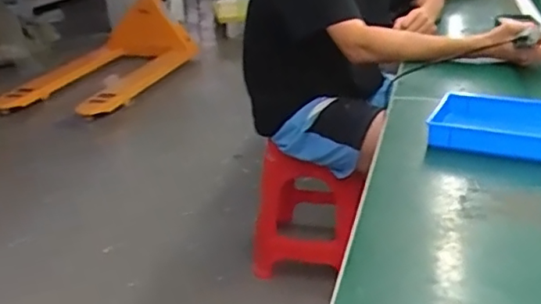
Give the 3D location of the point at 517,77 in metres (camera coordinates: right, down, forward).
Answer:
(0.472, -0.142, 1.124)

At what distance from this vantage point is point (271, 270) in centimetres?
165.5

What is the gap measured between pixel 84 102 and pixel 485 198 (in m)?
2.29

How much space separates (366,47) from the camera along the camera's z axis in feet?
4.10

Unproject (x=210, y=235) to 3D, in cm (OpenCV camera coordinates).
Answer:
(-18.0, 25.1, 177.9)

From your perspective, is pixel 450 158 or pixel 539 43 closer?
pixel 450 158

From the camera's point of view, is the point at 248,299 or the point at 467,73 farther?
the point at 248,299

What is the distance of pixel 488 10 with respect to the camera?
6.112 feet

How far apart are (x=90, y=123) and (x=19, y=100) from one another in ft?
1.51

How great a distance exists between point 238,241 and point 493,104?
3.257 ft

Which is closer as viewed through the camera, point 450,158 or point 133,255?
point 450,158

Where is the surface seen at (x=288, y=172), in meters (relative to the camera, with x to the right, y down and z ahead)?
(0.049, 0.054, 1.568)

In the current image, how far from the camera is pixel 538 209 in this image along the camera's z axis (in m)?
0.66

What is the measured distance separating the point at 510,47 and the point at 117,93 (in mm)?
1977

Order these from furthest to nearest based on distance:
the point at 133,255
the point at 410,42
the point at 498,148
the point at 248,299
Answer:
the point at 133,255 → the point at 248,299 → the point at 410,42 → the point at 498,148

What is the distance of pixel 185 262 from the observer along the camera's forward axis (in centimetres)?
178.3

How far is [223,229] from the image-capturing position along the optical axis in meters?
1.76

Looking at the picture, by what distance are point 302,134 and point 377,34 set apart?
0.34 meters

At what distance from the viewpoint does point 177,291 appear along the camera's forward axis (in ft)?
5.78

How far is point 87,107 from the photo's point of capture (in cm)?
266.1

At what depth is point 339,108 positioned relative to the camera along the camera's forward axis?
1.39 metres

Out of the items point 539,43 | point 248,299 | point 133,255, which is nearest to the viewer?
point 539,43

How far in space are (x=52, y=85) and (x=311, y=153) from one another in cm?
167.1
